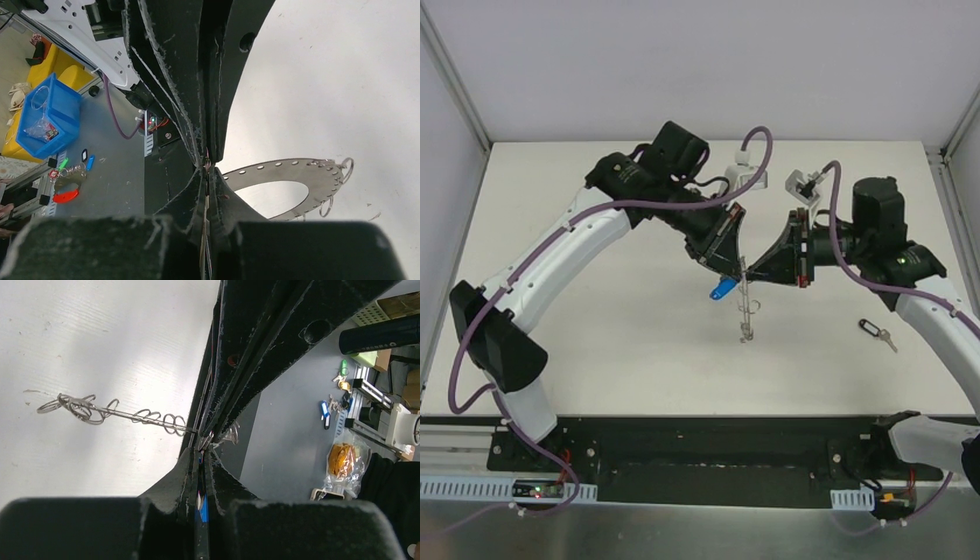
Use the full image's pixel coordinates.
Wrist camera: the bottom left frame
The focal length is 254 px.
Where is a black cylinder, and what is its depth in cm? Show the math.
Position in the image: (392, 332)
Edge pixels: (390, 320), (394, 347)
Span in the image = √((394 − 390)² + (347 − 320)²) = 27 px
Actual span ≈ 6.5 cm
Distance = focal length × actual span ÷ span in the image = 254 × 6.5 ÷ 27 = 61.1 cm
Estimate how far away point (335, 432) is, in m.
0.731
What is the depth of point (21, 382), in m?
0.311
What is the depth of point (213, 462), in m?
0.115
